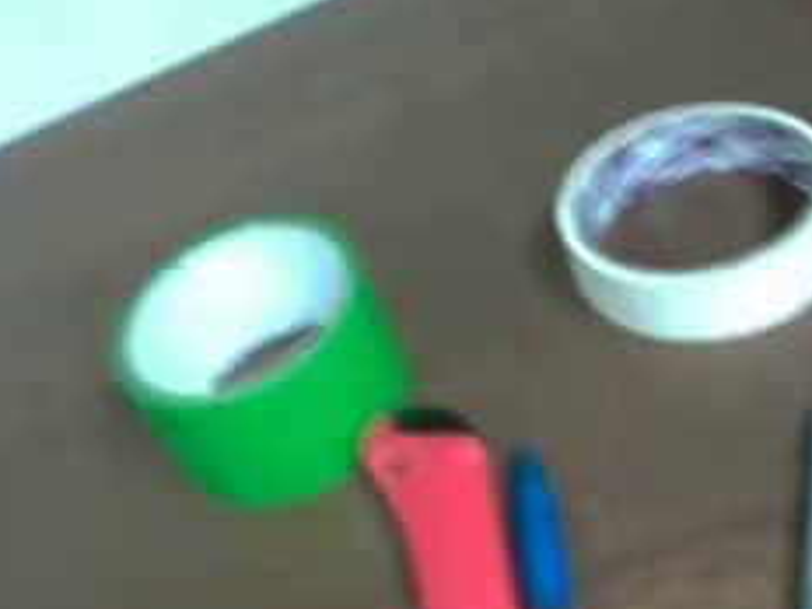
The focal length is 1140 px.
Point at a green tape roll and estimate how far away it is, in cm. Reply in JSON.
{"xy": [285, 313], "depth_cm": 42.3}
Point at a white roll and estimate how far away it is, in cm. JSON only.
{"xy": [726, 299], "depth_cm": 34.9}
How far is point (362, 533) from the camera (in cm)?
35.2
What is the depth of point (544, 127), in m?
0.475
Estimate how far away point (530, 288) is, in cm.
40.6
